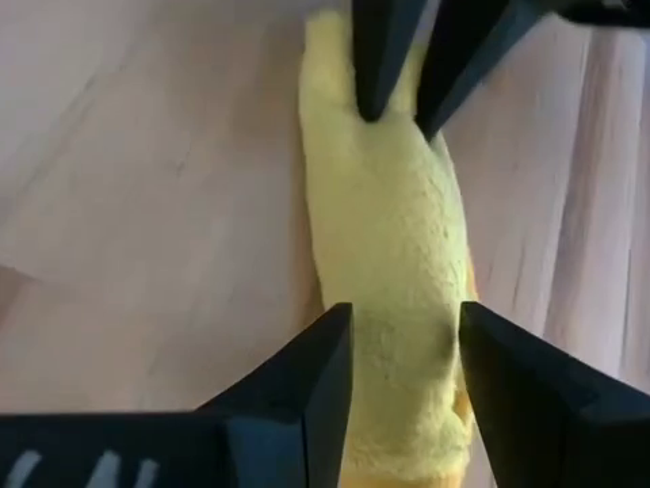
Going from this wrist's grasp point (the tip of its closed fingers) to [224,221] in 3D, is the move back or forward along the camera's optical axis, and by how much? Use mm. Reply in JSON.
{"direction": "forward", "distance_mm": 26}

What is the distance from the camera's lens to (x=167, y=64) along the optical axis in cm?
14.1

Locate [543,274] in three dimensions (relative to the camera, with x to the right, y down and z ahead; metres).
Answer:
(0.091, 0.013, 0.175)

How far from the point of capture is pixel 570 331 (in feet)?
0.564

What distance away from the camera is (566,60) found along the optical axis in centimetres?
21.7

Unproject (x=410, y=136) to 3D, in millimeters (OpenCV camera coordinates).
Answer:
(26, -33, 132)

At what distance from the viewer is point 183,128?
13.7cm

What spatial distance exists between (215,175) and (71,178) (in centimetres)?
3.7

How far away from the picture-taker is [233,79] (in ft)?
0.483

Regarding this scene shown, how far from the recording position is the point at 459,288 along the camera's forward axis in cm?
12.3

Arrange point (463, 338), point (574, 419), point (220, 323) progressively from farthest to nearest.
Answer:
1. point (220, 323)
2. point (463, 338)
3. point (574, 419)

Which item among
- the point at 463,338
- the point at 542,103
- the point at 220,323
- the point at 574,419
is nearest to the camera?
the point at 574,419

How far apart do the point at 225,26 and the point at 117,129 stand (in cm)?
5.3

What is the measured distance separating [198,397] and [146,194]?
2.28 inches

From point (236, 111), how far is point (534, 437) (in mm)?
124

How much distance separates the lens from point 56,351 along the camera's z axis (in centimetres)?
11.1

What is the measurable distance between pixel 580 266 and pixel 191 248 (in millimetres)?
160

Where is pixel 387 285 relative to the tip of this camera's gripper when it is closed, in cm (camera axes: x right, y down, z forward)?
(-0.3, -0.8, 1.1)

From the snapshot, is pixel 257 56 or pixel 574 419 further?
pixel 257 56

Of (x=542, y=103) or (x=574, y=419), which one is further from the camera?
(x=542, y=103)

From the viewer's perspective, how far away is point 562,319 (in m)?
0.172

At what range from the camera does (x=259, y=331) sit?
0.129m

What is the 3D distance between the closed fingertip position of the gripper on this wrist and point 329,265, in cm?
2.8

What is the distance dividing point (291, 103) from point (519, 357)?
114 millimetres

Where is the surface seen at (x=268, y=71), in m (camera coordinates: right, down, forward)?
(-0.019, -0.059, 0.153)

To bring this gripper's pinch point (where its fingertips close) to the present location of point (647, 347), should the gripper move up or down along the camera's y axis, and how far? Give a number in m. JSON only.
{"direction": "down", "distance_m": 0.028}
